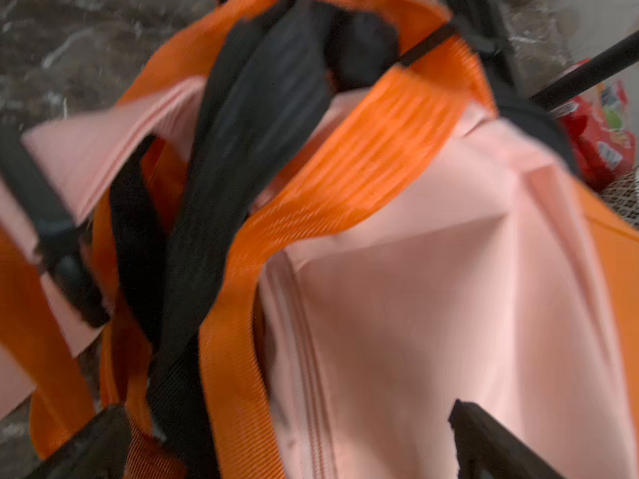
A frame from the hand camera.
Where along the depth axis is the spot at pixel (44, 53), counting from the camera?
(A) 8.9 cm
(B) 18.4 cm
B

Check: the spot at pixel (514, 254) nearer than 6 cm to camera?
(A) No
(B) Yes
A

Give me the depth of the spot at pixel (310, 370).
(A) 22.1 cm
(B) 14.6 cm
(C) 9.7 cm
B

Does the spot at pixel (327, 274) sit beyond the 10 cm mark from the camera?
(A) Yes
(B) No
A

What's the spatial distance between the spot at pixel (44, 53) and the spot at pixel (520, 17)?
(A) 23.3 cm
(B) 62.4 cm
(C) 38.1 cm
B

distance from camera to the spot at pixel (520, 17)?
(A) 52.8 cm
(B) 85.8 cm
A

